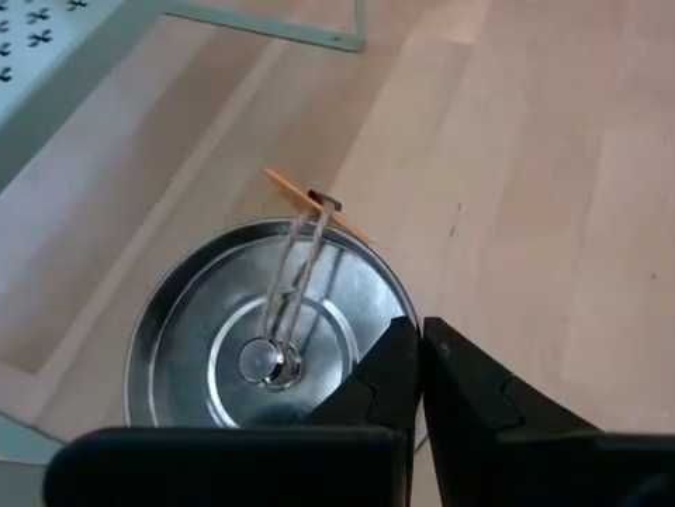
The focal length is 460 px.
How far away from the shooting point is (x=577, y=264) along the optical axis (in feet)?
0.75

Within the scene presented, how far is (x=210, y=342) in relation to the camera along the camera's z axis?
0.420 ft

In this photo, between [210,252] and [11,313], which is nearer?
[210,252]

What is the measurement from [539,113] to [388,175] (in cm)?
10.6

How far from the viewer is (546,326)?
21.5 centimetres

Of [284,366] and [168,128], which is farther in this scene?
[168,128]

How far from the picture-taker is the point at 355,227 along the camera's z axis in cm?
25.8

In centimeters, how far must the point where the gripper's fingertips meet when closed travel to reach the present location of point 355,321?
1.9

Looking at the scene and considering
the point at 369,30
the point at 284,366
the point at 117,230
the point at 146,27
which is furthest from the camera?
the point at 369,30

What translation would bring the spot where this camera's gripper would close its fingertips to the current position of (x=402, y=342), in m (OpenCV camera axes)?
(-0.006, -0.003, -0.020)

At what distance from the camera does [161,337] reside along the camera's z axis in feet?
0.43

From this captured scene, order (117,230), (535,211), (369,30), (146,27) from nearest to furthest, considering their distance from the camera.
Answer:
(146,27)
(535,211)
(117,230)
(369,30)

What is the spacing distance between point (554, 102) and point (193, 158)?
0.767 feet

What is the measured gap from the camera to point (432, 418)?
86 millimetres

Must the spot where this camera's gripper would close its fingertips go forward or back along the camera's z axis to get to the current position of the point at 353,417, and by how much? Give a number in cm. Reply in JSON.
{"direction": "back", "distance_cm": 4.8}

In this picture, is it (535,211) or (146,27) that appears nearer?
(146,27)

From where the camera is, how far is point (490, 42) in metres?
0.32

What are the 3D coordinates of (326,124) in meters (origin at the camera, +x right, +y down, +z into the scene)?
(-0.006, -0.083, 0.296)

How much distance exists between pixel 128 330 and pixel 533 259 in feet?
0.71

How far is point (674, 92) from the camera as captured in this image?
0.27m

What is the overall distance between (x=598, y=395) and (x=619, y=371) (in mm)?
16

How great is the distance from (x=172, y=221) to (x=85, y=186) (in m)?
0.07

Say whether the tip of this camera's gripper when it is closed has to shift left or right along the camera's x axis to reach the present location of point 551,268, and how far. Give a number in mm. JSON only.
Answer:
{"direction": "right", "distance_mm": 94}

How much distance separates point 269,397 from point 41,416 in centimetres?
16.9

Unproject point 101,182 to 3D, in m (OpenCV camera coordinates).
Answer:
(-0.147, -0.044, 0.297)

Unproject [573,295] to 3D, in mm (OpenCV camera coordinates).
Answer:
(119, 21, 221)

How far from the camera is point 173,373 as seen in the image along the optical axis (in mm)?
127
